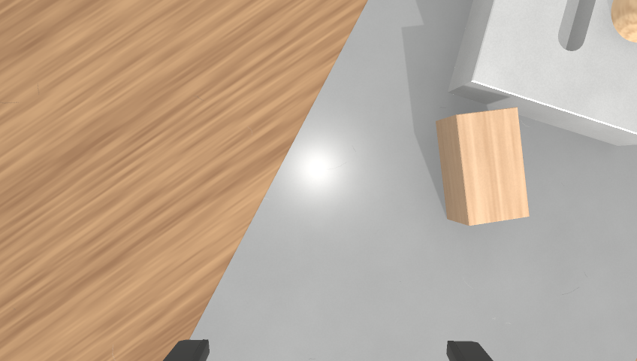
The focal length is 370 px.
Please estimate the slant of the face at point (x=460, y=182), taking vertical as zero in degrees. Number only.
2
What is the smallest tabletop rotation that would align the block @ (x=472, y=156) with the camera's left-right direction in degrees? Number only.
82
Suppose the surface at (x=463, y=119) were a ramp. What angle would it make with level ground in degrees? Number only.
0
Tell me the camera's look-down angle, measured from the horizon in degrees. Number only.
84
